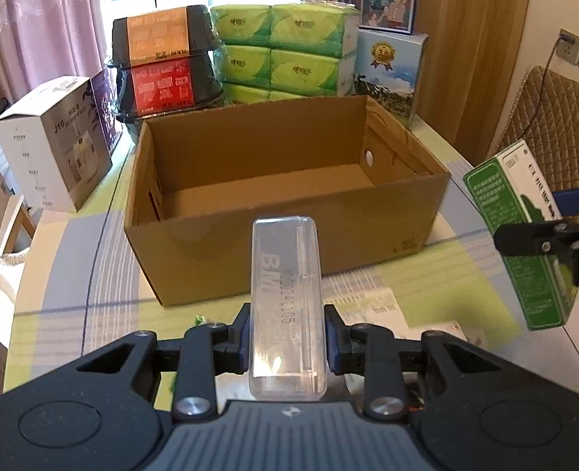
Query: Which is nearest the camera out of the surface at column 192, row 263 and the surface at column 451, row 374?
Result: Closer: the surface at column 451, row 374
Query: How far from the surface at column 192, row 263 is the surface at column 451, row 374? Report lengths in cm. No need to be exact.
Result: Roughly 28 centimeters in a straight line.
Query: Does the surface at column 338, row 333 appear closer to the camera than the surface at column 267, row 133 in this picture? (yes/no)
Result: yes
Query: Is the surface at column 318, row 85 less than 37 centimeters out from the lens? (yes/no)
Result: no
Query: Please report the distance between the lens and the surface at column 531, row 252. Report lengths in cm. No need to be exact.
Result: 15 centimeters.
